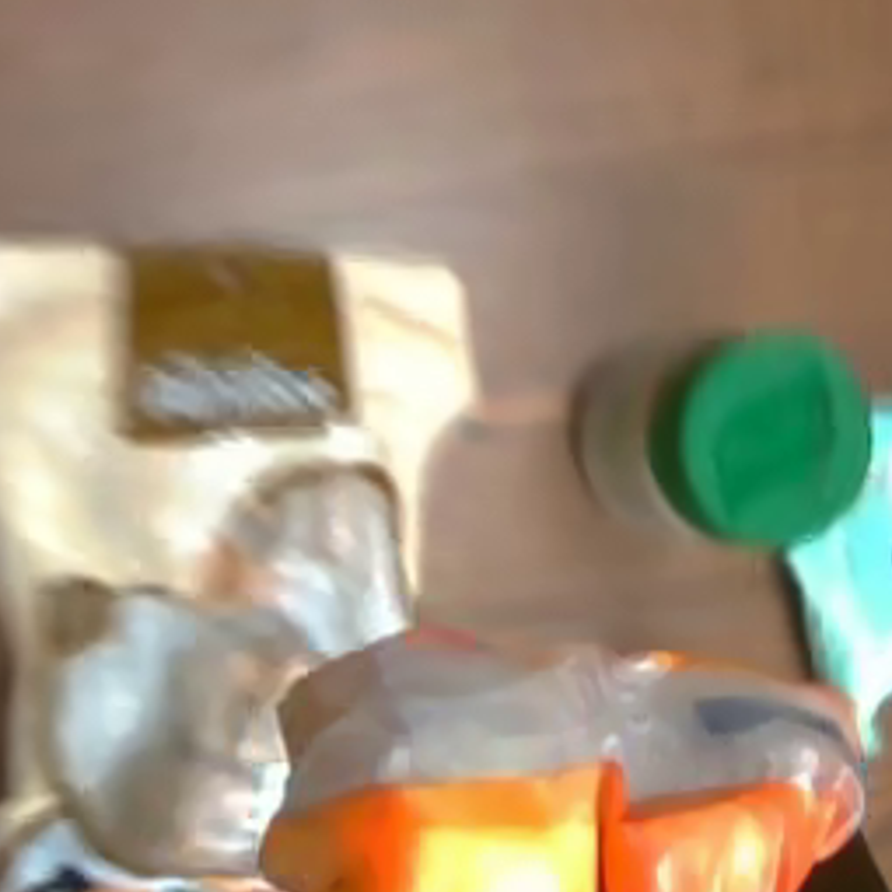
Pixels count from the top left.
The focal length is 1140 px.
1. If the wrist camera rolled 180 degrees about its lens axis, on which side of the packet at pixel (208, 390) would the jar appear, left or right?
Left
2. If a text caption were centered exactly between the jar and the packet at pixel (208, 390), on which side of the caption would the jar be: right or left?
Right
